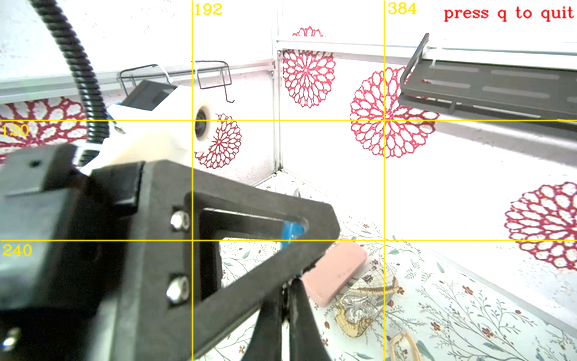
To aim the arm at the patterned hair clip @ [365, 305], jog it 150 mm right and 284 mm down.
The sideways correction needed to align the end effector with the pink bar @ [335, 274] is 107 mm right.
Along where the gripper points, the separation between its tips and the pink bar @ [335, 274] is 232 mm.
